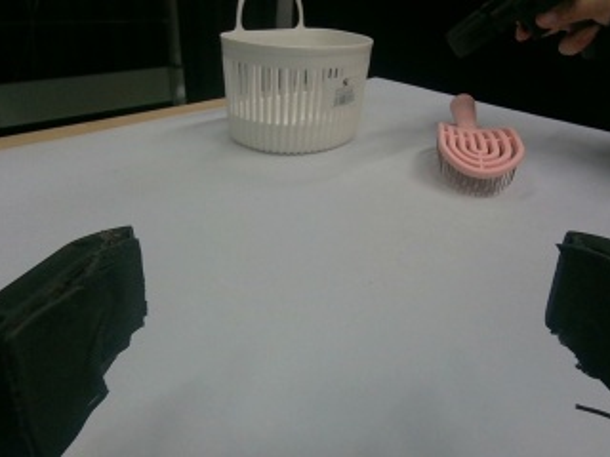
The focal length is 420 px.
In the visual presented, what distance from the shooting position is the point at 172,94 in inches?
74.80

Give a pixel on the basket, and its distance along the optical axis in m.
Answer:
(296, 90), 0.375 m

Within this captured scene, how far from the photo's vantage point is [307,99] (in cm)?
38.2

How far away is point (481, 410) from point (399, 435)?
0.041 metres

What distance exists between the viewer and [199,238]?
0.280m

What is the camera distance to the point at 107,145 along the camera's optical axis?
0.410 m

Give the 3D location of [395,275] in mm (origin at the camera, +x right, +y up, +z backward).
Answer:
(56, -29, -258)

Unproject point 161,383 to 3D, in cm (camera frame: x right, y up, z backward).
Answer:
(-6.3, -6.8, -18.1)

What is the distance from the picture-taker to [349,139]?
45.3cm

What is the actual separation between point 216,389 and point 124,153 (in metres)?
0.292

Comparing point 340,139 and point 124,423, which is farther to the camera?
point 340,139

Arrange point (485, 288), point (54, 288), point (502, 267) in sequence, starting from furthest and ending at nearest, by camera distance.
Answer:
1. point (502, 267)
2. point (485, 288)
3. point (54, 288)

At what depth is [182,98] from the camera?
189.1cm

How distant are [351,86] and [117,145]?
0.787 ft

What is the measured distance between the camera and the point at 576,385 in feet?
0.635

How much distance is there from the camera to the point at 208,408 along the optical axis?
17.3cm

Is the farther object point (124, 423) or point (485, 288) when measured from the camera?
point (485, 288)

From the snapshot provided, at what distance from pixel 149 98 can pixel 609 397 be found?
6.530ft
